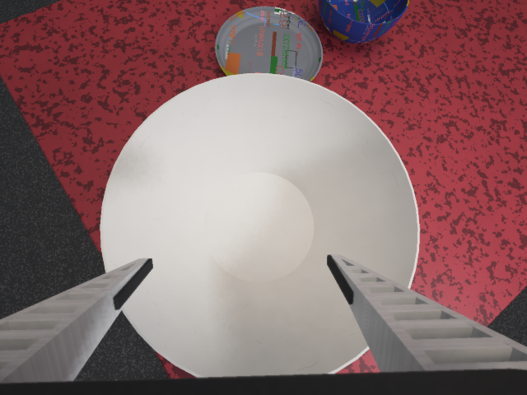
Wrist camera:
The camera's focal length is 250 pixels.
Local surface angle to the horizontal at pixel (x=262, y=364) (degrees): 64
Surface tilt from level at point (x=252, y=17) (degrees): 31
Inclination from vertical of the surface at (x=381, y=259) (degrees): 28
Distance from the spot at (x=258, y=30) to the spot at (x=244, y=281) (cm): 31.3
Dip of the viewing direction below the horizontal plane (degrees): 75
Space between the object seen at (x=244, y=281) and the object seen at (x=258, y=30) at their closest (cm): 7.0
